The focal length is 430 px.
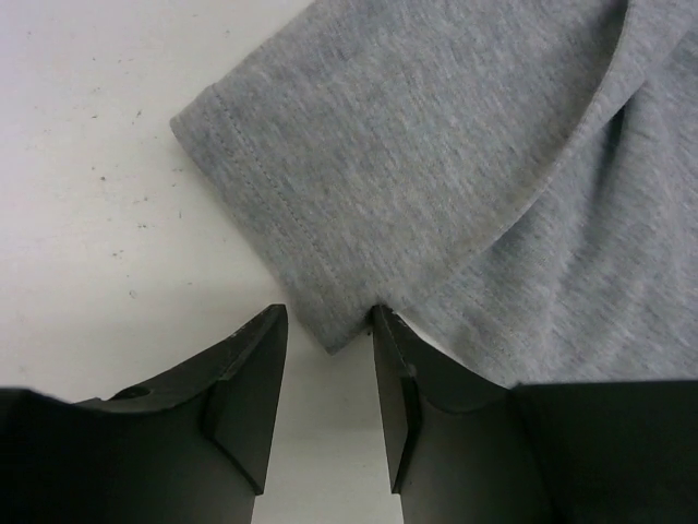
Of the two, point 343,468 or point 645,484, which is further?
point 343,468

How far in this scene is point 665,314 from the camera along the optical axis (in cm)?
14.5

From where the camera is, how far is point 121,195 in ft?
0.531

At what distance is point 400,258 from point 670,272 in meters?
0.092

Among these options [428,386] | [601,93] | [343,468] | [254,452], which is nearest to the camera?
[428,386]

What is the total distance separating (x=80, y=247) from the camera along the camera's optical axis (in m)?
0.165

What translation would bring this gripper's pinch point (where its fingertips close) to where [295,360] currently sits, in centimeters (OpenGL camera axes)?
(-1.2, -1.8, -0.8)

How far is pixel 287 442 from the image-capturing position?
16.0cm

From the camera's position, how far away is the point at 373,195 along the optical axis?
0.147m

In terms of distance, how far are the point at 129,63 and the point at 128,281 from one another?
3.24 inches

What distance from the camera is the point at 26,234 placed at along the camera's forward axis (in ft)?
0.547

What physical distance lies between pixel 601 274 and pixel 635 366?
0.114ft

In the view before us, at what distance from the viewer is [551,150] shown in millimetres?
144

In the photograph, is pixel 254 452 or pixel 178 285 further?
pixel 178 285

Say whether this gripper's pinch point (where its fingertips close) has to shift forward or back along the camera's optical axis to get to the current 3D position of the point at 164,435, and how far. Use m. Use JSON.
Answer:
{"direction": "back", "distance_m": 0.097}

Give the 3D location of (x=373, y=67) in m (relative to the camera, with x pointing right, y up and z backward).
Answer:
(0.011, 0.067, -0.142)

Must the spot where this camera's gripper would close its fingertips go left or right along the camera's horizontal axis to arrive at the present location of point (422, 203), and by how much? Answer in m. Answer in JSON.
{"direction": "right", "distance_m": 0.033}

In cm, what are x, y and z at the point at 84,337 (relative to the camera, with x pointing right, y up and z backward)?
(-10.1, -2.8, -16.6)

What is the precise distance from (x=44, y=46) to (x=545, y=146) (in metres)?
0.191

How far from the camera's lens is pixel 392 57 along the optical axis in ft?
0.468

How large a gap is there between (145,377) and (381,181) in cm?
11.7

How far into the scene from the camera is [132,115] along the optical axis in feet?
0.525

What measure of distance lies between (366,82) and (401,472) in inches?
4.65

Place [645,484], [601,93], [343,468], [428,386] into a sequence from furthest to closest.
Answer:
[343,468], [601,93], [428,386], [645,484]

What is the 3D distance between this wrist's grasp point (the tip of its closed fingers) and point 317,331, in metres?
0.007

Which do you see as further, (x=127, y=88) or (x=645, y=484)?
(x=127, y=88)

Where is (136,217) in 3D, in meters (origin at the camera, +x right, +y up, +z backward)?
(-0.078, 0.019, -0.162)
